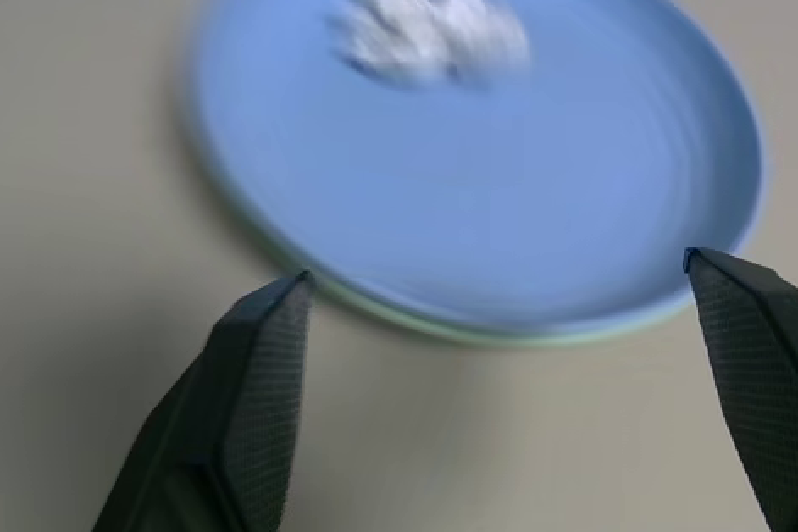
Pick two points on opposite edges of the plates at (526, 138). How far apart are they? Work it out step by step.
Physical size ≈ 19.9 cm
Edges: (192, 61), (762, 193)
Size in the image = √((762 − 192)² + (193 − 61)²) = 585 px
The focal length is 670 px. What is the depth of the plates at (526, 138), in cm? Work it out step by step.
Depth = focal length × physical size ÷ size in the image = 670 × 19.9 ÷ 585 = 22.8 cm
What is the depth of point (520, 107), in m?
0.260
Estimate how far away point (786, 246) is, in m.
0.253
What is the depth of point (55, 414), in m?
0.179
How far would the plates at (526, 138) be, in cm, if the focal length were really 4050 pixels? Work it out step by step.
Depth = focal length × physical size ÷ size in the image = 4050 × 19.9 ÷ 585 = 137.8 cm
